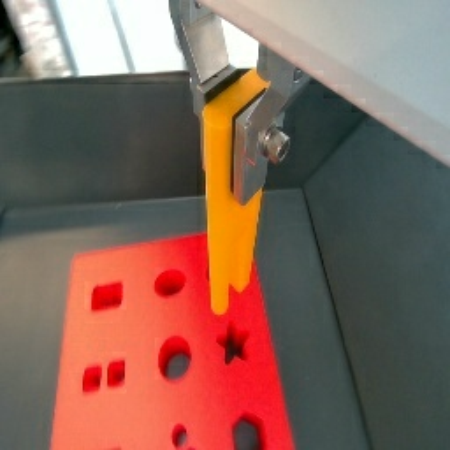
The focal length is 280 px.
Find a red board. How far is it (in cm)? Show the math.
Position in the image: (137, 317)
Opposite edges: (64, 342), (269, 342)
Span in the image = 269 - 64 = 205 px
Real span: about 22.8 cm
Distance from the camera = focal length * real span / span in the image = 280 * 22.8 / 205 = 31.1 cm
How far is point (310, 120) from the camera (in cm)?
41.0
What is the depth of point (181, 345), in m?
0.314
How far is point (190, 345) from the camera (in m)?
0.302
